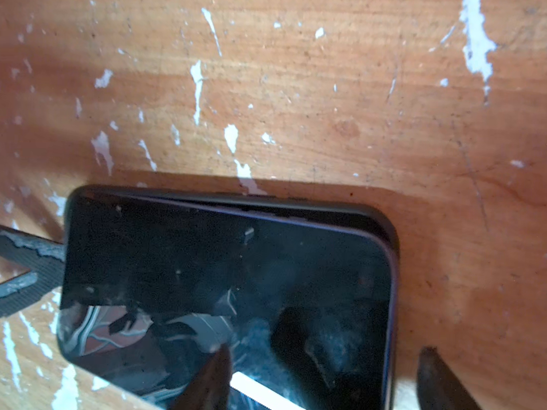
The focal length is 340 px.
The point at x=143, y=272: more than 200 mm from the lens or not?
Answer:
Nope.
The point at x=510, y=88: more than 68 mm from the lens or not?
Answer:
Yep.
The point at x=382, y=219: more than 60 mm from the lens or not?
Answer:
Yep.
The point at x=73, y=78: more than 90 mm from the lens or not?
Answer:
Yep.
